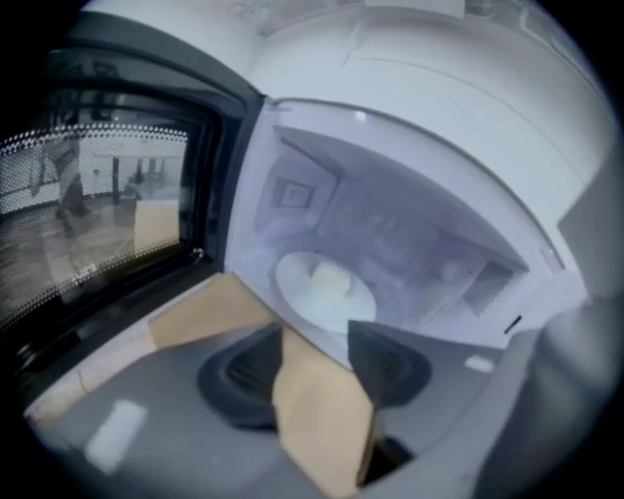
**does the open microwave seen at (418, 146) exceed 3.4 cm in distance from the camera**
Yes.

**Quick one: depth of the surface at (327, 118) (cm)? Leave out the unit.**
10.0

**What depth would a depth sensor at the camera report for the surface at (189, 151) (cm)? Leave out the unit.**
9.1

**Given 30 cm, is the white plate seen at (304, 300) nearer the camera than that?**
Yes.

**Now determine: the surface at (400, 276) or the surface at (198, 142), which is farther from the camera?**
surface at (400, 276)

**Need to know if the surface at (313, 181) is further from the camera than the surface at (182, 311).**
Yes.

